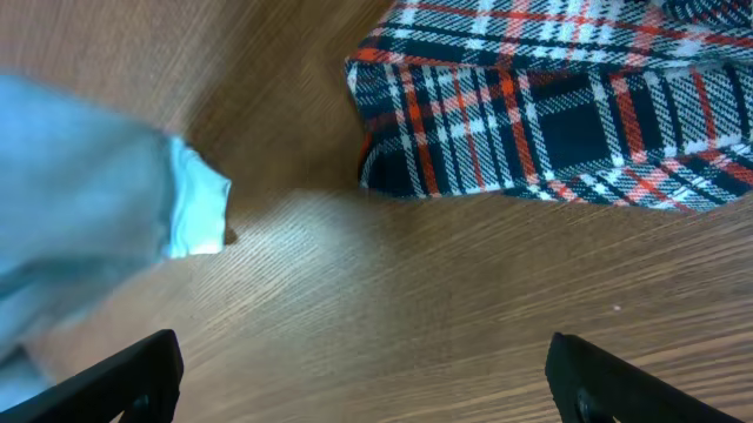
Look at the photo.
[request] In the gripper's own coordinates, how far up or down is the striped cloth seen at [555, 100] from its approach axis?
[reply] up 5.0 cm
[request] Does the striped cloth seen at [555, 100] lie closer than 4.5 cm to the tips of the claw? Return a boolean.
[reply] false
